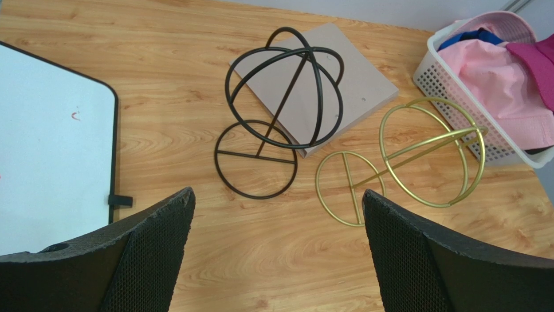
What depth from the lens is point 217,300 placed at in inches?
15.29

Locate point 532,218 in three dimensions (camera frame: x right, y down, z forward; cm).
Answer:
(58.9, 14.3, 65.1)

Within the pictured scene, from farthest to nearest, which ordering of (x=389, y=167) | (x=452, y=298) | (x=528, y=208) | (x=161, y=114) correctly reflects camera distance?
(x=528, y=208)
(x=161, y=114)
(x=389, y=167)
(x=452, y=298)

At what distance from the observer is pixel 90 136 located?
0.39 m

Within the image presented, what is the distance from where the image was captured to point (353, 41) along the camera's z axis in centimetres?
69.9

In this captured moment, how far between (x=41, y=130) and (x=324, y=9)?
0.61 metres

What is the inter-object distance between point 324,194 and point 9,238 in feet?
1.35

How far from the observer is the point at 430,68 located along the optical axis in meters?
0.64

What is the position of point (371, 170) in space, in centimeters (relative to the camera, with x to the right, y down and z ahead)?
(18.4, 2.8, 56.0)

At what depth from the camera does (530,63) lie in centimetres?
53.1

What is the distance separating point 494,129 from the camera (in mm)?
576

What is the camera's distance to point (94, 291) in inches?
2.70

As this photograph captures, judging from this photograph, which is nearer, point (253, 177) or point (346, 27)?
point (253, 177)

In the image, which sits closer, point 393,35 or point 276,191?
point 276,191

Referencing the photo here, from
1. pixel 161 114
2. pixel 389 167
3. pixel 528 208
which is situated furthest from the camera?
pixel 528 208

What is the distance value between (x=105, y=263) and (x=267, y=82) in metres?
0.51

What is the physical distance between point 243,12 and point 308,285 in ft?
1.81

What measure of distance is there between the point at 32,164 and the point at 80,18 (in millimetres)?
308

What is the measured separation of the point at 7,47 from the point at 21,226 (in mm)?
222

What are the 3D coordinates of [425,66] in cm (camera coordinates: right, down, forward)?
(33.7, -20.3, 64.8)

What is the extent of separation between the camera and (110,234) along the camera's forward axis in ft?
0.28

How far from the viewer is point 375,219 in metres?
0.13
